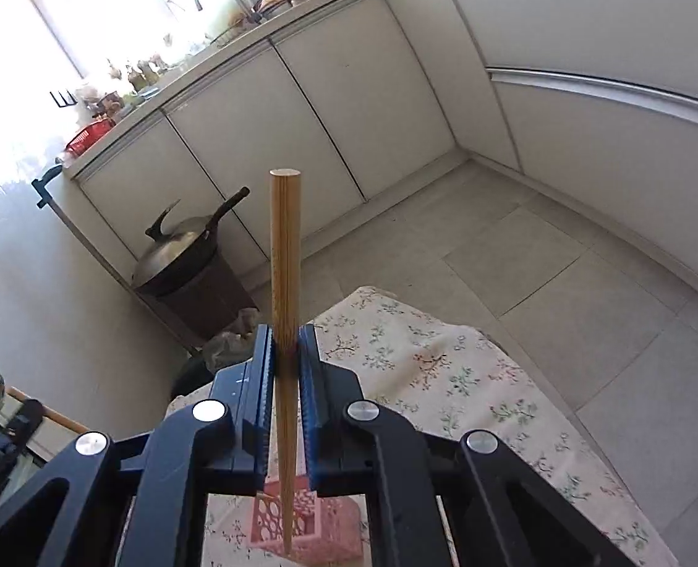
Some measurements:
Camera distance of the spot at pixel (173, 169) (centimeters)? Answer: 108.2
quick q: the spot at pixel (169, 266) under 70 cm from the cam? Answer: No
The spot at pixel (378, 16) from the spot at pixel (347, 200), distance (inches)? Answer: 25.3
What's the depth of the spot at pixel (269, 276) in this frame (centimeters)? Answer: 138.1
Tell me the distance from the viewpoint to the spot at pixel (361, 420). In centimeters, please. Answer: 8.8
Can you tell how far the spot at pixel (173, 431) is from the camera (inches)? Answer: 2.9
